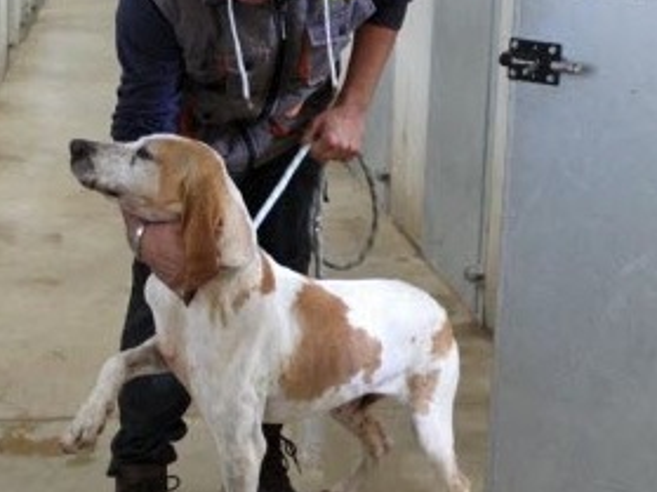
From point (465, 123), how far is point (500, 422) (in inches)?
76.8

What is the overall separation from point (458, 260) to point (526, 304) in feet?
6.51

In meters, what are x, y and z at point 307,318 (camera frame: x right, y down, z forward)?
(-0.04, 0.13, 2.24)

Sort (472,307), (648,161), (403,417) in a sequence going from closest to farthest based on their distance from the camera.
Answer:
(648,161)
(403,417)
(472,307)

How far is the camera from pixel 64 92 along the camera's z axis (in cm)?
797

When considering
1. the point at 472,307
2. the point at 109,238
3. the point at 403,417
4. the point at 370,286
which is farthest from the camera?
the point at 109,238

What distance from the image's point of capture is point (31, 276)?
14.2 feet

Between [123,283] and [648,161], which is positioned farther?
[123,283]

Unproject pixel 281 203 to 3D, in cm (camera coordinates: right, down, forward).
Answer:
(-9, -9, 257)

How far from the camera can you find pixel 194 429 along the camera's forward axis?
317 centimetres

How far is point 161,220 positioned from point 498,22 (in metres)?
1.87

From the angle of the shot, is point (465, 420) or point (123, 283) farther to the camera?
point (123, 283)

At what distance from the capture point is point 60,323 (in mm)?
3877

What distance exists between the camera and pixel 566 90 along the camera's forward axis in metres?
2.05

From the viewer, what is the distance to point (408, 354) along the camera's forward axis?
94.0 inches

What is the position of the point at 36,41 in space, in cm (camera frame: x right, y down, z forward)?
(-233, -165, 1042)

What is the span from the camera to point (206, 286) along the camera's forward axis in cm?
216

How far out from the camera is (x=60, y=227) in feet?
16.2

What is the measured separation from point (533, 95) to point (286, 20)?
1.61ft

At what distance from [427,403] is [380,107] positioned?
10.4 feet

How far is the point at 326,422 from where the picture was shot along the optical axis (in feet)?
10.4

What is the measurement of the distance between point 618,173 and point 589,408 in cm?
40

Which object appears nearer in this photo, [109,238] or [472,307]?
[472,307]
